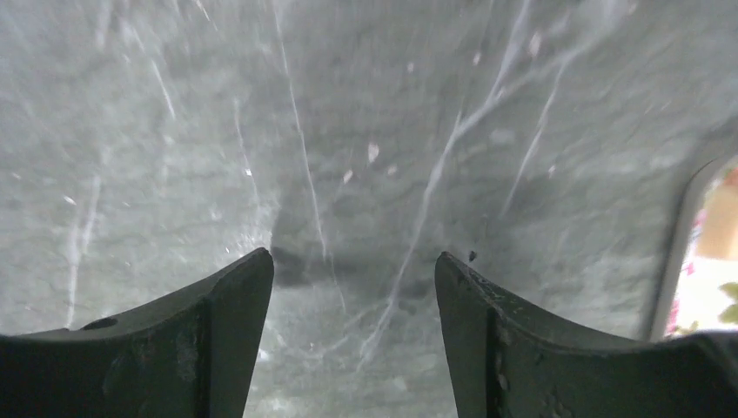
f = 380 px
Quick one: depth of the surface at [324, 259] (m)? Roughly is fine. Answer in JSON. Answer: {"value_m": 0.16}
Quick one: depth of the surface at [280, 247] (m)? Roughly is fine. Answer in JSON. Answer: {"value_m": 0.16}
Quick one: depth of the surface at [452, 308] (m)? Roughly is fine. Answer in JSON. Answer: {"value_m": 0.12}
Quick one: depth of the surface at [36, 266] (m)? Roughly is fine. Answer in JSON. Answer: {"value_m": 0.15}
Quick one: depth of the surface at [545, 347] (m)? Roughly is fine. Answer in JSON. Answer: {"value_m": 0.06}
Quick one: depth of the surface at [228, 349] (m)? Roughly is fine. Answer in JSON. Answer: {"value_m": 0.10}
